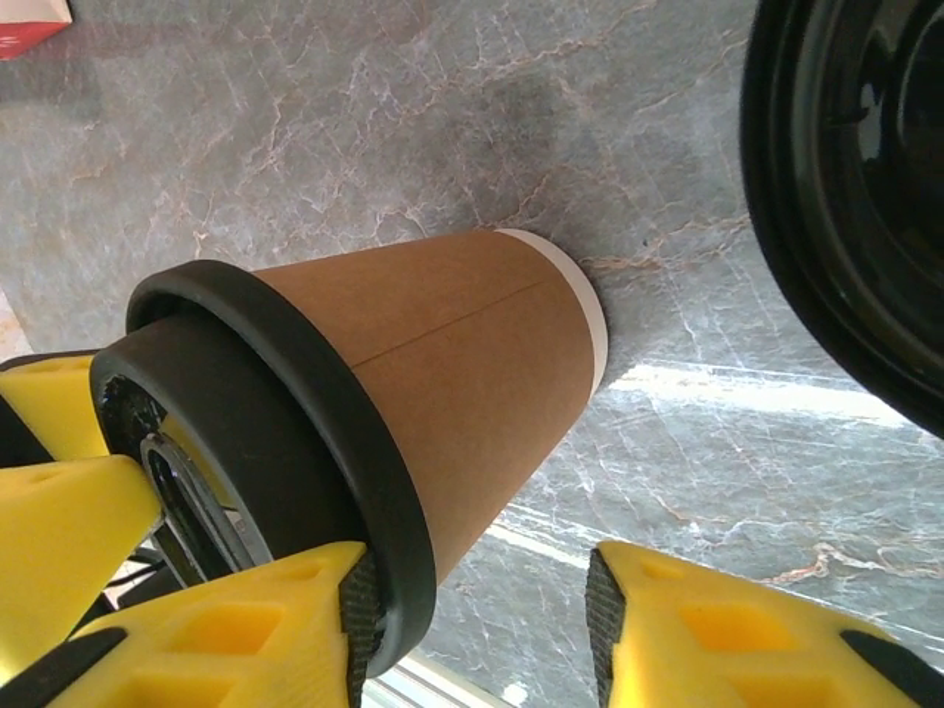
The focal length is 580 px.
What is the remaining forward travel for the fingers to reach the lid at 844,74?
Approximately 6 millimetres
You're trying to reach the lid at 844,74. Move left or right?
Right
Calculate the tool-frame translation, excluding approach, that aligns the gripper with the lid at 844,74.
Right: 43 millimetres / up: 72 millimetres
